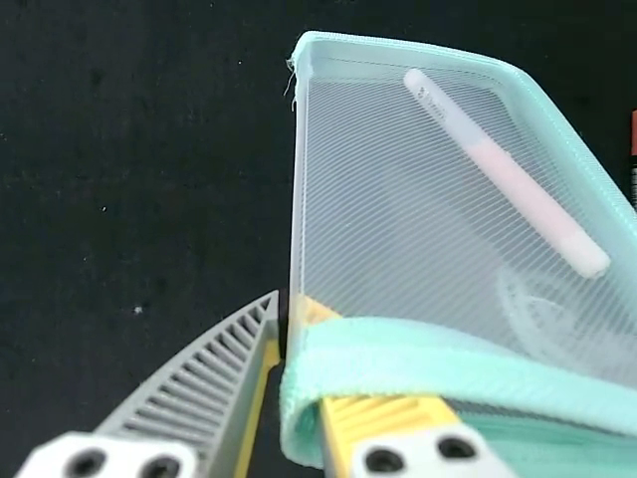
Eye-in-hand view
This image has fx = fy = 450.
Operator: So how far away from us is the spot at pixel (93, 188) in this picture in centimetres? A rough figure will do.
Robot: 25 centimetres
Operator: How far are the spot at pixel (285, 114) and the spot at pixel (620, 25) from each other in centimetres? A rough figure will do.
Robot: 19 centimetres
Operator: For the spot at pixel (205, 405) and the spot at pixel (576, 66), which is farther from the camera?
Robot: the spot at pixel (576, 66)
